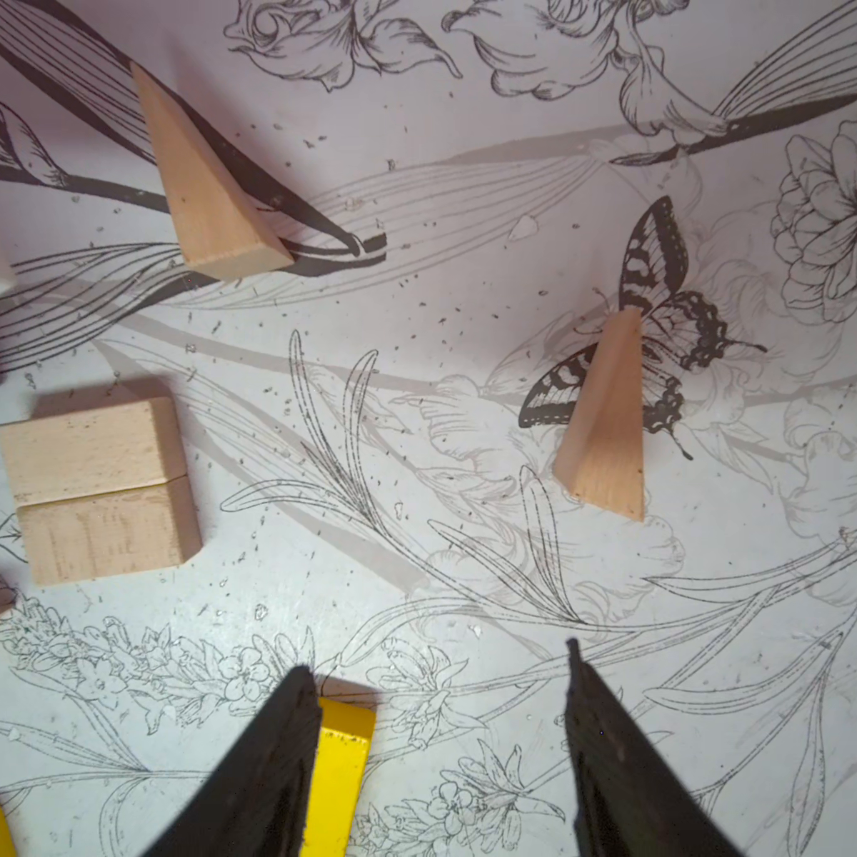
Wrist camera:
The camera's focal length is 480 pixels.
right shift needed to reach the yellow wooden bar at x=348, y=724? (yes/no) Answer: no
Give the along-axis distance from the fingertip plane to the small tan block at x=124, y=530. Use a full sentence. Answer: Along the gripper's pointing direction, the small tan block at x=124, y=530 lies ahead of the fingertips by 79mm.
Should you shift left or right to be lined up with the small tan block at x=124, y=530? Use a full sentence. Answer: The lateral correction needed for the small tan block at x=124, y=530 is to the left.
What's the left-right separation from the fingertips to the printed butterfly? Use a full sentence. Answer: The off-center distance of the printed butterfly from the gripper centerline is 90mm right.
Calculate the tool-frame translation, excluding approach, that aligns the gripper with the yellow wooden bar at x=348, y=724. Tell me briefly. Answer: Go 38mm left and 96mm down.
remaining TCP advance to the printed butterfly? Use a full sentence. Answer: Ignoring sideways offset, the printed butterfly is ahead of the fingertips along the gripper's pointing direction by 112mm.
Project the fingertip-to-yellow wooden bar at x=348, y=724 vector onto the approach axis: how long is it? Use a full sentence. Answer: Depth-wise, along the approach, the yellow wooden bar at x=348, y=724 lies in front of the fingers by 56mm.
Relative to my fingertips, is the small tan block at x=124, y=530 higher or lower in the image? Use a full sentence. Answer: The small tan block at x=124, y=530 is higher in the image.
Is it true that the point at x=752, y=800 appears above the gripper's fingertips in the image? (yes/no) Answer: No.
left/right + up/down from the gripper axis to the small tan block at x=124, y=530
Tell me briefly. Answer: You'd move 119mm left and 26mm down.
